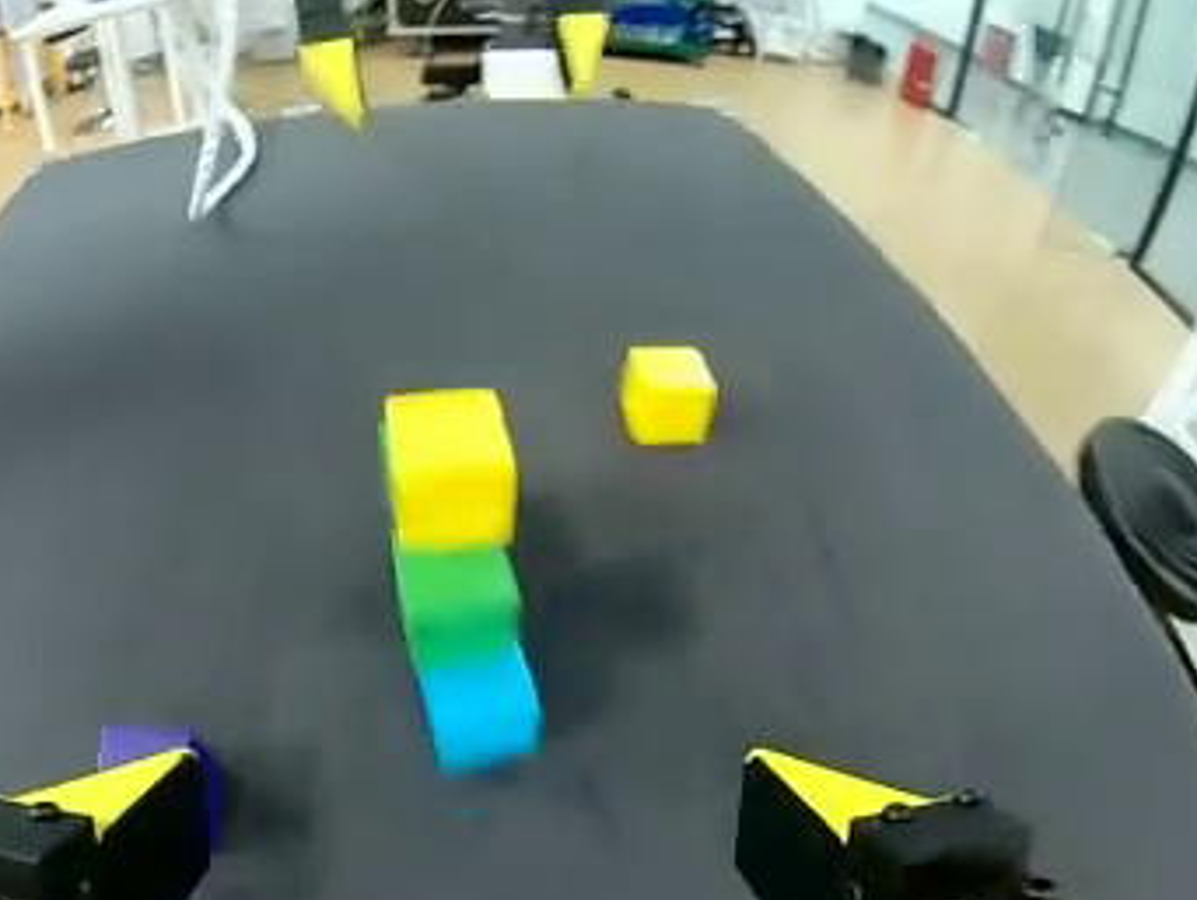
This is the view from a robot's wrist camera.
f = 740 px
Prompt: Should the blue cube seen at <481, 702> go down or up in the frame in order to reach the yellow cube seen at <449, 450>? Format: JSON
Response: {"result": "up"}

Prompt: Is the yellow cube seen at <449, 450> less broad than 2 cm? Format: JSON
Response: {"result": false}

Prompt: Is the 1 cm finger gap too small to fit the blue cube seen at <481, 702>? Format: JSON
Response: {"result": true}

